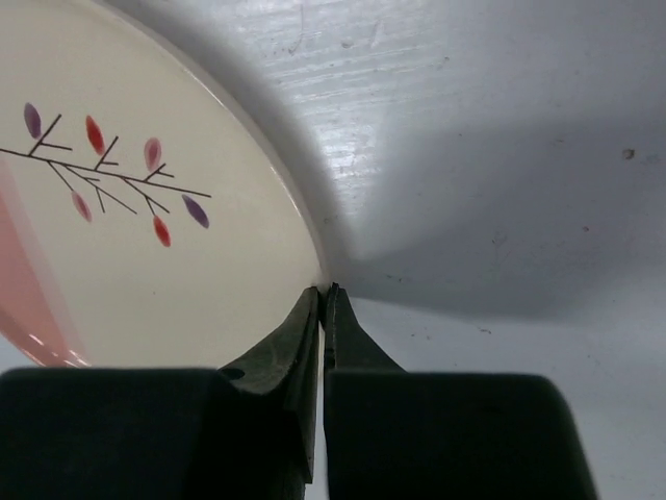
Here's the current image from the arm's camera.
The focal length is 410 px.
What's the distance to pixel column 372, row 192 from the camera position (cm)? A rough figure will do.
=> about 13 centimetres
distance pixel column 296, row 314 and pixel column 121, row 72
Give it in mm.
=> about 94 millimetres
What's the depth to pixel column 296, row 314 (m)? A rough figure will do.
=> about 0.12 metres
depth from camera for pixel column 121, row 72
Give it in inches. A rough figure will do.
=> about 5 inches
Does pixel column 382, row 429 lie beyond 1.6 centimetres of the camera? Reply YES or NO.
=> YES
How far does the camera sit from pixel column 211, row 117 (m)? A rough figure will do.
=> about 0.13 metres
